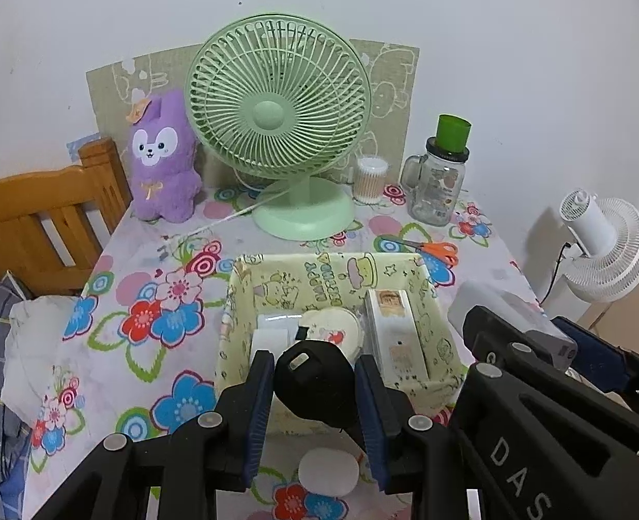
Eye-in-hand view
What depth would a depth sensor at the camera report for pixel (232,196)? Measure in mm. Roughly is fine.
568 millimeters.
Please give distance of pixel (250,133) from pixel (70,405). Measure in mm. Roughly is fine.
386 millimeters.
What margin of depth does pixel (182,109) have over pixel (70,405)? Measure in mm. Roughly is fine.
186 millimeters.
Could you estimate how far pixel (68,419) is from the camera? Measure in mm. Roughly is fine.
248 millimeters.
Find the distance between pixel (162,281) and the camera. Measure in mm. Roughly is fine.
412 millimeters.
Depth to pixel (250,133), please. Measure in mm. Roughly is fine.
327 millimeters.
